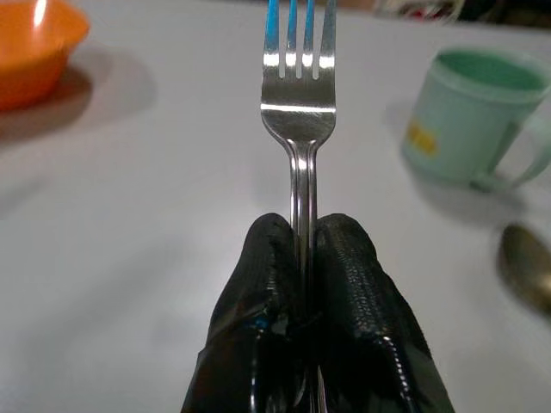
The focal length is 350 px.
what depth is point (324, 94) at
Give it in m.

0.116m

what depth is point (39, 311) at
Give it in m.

0.187m

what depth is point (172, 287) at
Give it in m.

0.199m

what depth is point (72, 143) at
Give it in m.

0.293m

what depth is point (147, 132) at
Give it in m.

0.306m

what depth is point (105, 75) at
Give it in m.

0.376m

